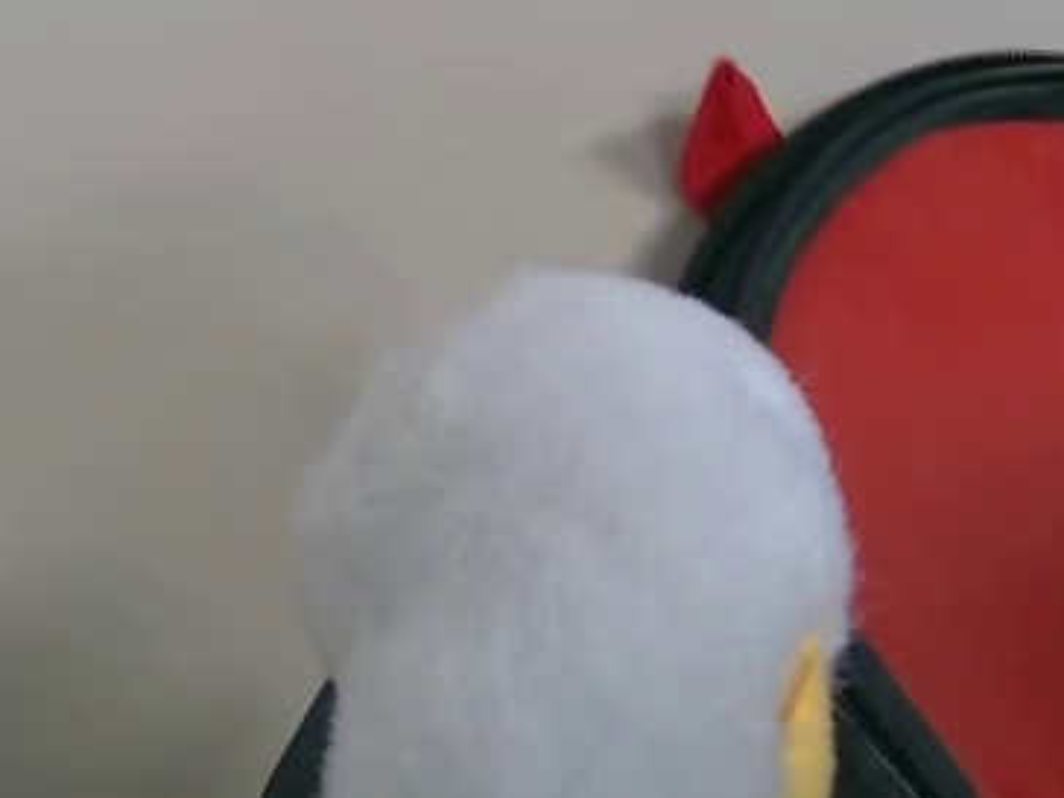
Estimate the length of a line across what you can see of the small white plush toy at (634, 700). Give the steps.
True span ≈ 2.9 cm
Opposite edges: (337, 710), (825, 695)
Apparent span = √((825 - 337)² + (710 - 695)²) = 488 px
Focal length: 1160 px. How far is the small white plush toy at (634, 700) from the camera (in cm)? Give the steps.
Depth = focal length · true span / apparent span = 1160 · 2.9 / 488 = 6.9 cm
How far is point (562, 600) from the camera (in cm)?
6.4
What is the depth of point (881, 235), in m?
0.181
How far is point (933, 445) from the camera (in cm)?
16.3
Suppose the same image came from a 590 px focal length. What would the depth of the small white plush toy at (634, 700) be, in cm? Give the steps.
Depth = focal length · true span / apparent span = 590 · 2.9 / 488 = 3.5 cm
